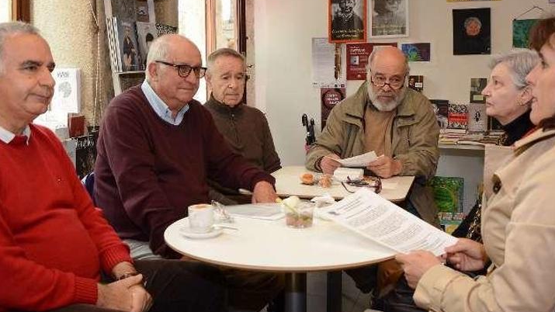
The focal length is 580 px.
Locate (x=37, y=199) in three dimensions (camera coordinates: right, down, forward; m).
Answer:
(-0.69, 0.13, 1.65)

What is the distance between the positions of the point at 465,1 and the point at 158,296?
3556mm

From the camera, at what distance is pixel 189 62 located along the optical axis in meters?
2.45

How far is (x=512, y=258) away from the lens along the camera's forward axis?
111cm

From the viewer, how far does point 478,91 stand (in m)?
4.51

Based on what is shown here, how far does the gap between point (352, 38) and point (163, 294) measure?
3308 mm

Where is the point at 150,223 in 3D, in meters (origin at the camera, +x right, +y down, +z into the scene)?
(-0.47, 0.25, 2.15)

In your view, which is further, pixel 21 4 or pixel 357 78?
pixel 357 78

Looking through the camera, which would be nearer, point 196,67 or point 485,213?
point 485,213

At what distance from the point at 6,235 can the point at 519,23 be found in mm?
4075

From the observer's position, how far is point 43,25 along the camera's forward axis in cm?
271

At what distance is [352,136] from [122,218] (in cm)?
154

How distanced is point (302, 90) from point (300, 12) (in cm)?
68

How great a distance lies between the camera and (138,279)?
5.88 ft

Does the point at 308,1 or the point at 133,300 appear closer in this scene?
the point at 133,300

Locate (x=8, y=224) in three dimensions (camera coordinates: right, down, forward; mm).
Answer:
(-723, 185, 1558)

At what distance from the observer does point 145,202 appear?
216 centimetres

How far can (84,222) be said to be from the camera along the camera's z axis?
196 centimetres

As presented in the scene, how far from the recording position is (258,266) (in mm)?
1531

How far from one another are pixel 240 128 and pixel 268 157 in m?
0.28

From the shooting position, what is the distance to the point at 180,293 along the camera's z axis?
2.05 metres

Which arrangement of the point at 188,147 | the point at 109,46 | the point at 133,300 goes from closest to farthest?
the point at 133,300, the point at 188,147, the point at 109,46

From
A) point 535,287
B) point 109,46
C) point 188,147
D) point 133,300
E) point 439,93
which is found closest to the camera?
point 535,287
